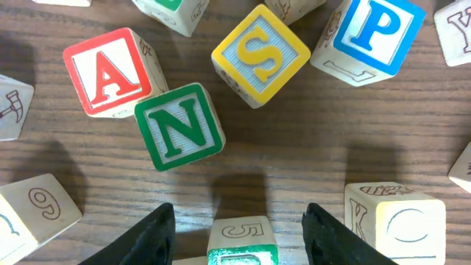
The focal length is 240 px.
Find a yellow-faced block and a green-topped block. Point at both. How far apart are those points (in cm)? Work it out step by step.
Yellow-faced block: at (401, 221), depth: about 9.8 cm
Green-topped block: at (243, 241), depth: about 10.3 cm
Difference in the image plane: about 6.6 cm
Depth difference = 10.3 - 9.8 = 0.5 cm
Total distance = sqrt(difference in the image plane^2 + depth difference^2) = sqrt(6.6^2 + 0.5^2) = 6.6 cm
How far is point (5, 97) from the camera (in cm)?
10.9
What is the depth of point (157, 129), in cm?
9.5
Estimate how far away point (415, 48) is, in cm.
12.3
